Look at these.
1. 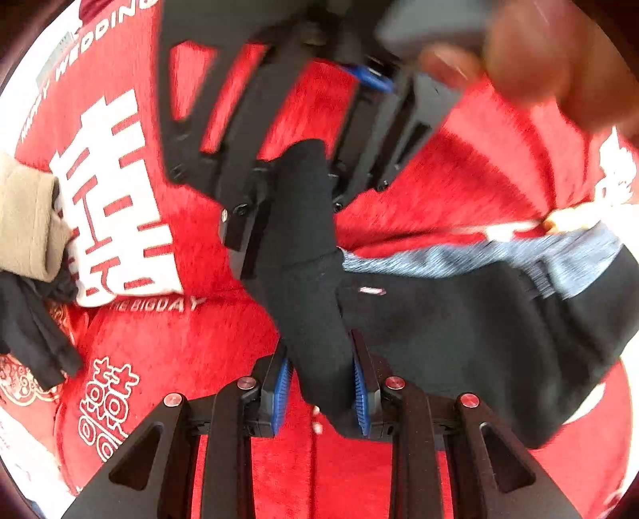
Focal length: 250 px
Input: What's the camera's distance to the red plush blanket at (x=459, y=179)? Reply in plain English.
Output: The z-distance from the camera to the red plush blanket at (x=459, y=179) is 0.212 m.
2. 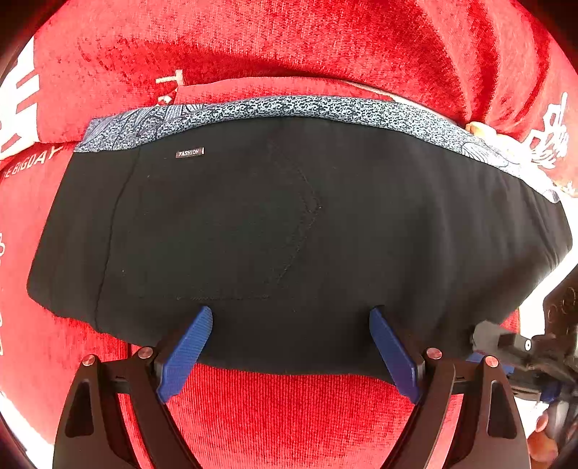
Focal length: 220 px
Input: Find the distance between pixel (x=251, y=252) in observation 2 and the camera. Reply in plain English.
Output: The distance between the lens and pixel (x=251, y=252) in observation 2 is 0.136 m.
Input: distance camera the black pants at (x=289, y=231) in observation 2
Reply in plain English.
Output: The distance from the camera to the black pants at (x=289, y=231) in observation 2 is 0.138 m.
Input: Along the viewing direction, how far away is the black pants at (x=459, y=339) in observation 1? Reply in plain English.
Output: The estimated depth of the black pants at (x=459, y=339) in observation 1 from the camera is 0.194 m.
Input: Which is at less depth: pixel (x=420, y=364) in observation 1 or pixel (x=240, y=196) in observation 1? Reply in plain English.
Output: For pixel (x=420, y=364) in observation 1 versus pixel (x=240, y=196) in observation 1, closer to the camera is pixel (x=240, y=196) in observation 1.
